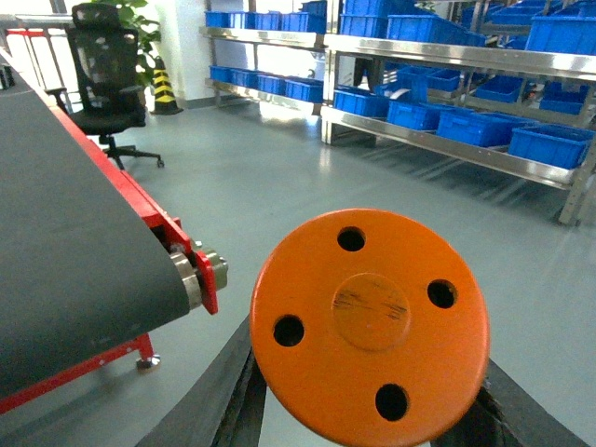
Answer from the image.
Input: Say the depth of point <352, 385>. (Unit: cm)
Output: 6.5 cm, roughly.
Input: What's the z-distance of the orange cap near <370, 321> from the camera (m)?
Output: Approximately 0.067 m.
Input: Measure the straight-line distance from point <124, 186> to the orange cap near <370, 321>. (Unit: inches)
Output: About 28.4 in apart.
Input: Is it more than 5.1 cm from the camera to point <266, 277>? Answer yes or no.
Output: yes
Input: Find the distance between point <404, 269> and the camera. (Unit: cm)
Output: Point <404, 269> sits about 6.9 cm away.
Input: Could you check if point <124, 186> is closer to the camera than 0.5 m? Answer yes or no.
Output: no
